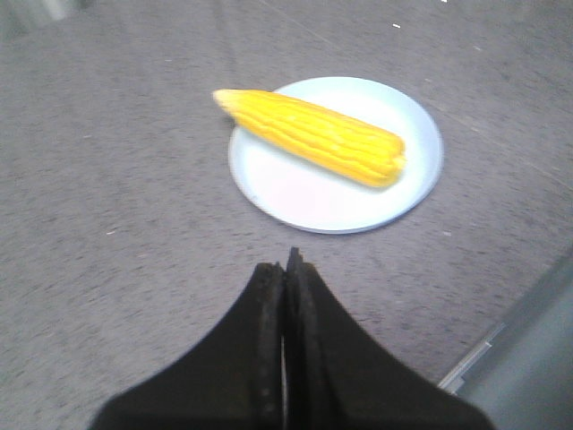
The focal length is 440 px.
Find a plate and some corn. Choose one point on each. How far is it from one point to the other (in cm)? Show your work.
Plate: at (297, 192), depth ≈ 37.8 cm
Corn: at (343, 143), depth ≈ 35.0 cm
Offset in the image plane ≈ 5.2 cm
Depth offset = 37.8 − 35.0 = 2.8 cm
Total distance = √(offset in the image plane² + depth offset²) = √(5.2² + 2.8²) = 5.9 cm
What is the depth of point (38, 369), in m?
0.309
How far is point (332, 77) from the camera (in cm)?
44.6
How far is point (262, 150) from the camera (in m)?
0.413
